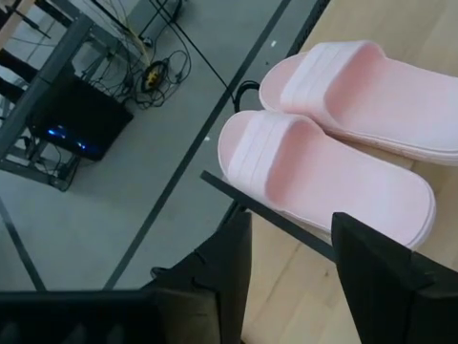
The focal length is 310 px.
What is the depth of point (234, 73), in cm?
200.7
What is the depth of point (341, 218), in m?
0.10
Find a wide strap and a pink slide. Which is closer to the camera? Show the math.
Wide strap: pixel (328, 57), depth ≈ 30.8 cm
Pink slide: pixel (428, 115), depth ≈ 26.7 cm
Depths: 26.7 < 30.8
Closer to the camera: pink slide
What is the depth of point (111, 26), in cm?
246.0
